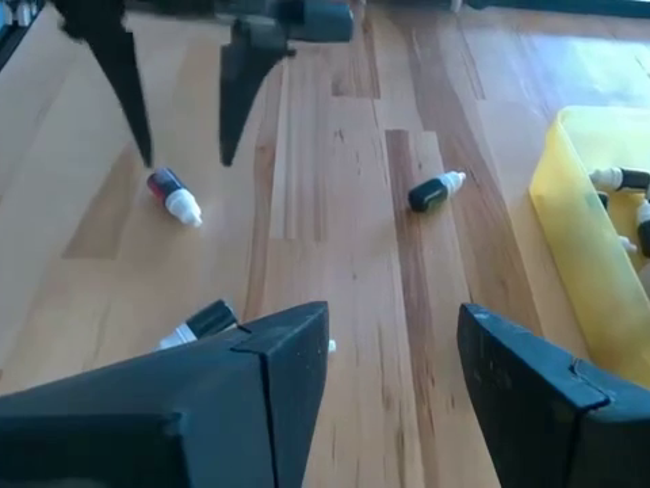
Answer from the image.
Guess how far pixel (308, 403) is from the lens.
8.3 cm

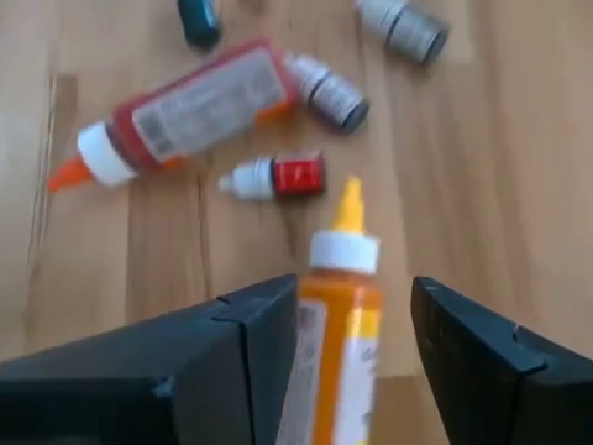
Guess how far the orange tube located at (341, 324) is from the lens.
14.3 cm

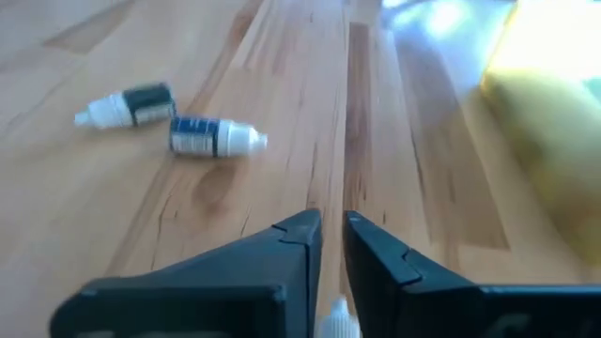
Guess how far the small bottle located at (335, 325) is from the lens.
12.0 cm

